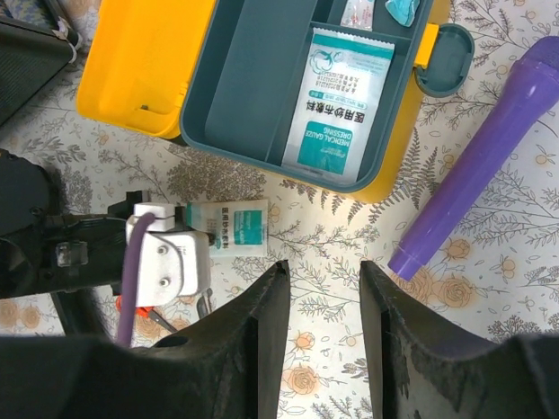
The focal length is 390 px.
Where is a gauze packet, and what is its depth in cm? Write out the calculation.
Pixel: (347, 58)
Edges: (298, 98), (374, 115)
Apparent size = √((374 - 298)² + (115 - 98)²) = 78 px
True size ≈ 5.7 cm
Depth = focal length × true size / apparent size = 390 × 5.7 / 78 = 28.5 cm
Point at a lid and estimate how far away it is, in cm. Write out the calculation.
Pixel: (440, 78)
Edges: (428, 94), (465, 29)
Apparent size = √((465 - 428)² + (94 - 29)²) = 75 px
True size ≈ 5.0 cm
Depth = focal length × true size / apparent size = 390 × 5.0 / 75 = 26.0 cm
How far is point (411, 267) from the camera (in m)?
0.340
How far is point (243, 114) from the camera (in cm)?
30.5
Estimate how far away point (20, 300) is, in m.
0.488
